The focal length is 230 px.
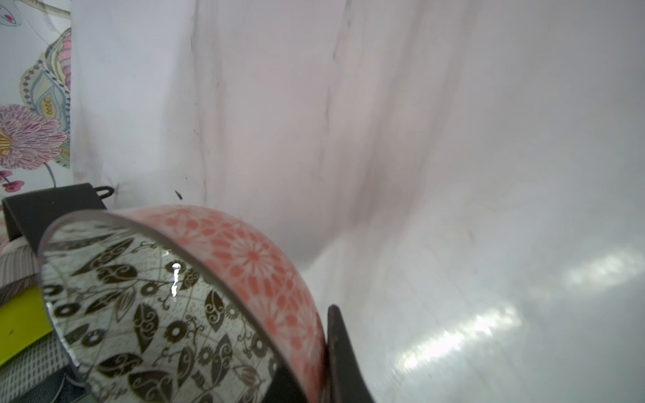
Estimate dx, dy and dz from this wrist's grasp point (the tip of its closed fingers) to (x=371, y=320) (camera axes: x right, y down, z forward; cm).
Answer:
(3.4, 1.7, 3.3)

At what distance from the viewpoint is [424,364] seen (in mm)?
118

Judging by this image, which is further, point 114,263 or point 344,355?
point 114,263

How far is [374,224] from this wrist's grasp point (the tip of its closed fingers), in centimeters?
5.1

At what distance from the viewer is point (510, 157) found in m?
0.082

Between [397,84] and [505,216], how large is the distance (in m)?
0.064

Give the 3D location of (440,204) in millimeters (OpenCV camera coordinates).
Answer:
(54, 5, 97)

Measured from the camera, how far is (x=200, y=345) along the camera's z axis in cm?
11.4

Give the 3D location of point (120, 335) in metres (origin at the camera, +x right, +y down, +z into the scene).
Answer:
(-0.088, 0.061, 0.103)

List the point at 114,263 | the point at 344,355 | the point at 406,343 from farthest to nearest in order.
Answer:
the point at 406,343 > the point at 114,263 > the point at 344,355

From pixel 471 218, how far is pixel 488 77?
1.96 inches

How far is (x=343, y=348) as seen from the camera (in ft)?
0.227

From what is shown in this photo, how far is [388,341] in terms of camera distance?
0.125 m

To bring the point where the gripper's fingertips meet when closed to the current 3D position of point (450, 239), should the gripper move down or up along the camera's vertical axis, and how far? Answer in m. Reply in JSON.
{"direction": "up", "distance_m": 0.031}

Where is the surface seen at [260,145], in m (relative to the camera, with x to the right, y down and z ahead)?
(-0.032, -0.026, 0.134)

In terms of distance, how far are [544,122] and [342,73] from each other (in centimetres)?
7.6

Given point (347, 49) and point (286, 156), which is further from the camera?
point (286, 156)

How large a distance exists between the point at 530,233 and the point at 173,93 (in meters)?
0.211

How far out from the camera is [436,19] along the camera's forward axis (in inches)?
3.27

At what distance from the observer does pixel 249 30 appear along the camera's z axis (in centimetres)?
11.8

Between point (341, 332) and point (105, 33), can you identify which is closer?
point (341, 332)

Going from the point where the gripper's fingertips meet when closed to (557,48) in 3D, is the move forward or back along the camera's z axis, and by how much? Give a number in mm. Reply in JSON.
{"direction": "back", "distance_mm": 24}

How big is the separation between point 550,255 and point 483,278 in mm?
23

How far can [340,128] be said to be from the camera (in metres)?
0.110

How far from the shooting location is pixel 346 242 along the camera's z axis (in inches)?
4.84

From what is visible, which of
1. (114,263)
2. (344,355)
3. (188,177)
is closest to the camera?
(344,355)
